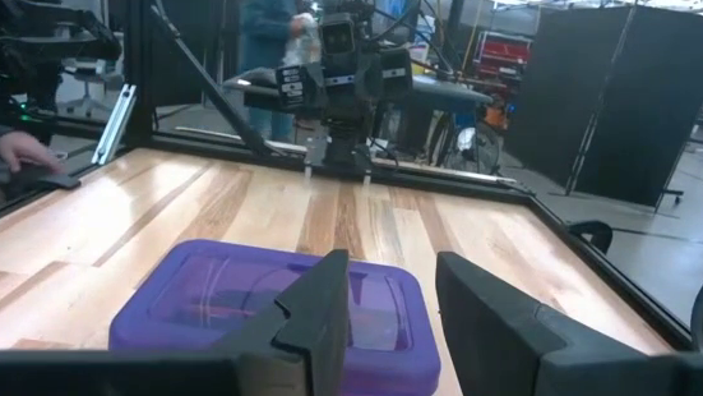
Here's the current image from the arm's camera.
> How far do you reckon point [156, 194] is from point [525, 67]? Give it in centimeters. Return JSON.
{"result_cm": 451.0}
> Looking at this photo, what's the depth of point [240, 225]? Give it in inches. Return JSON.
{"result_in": 20.7}
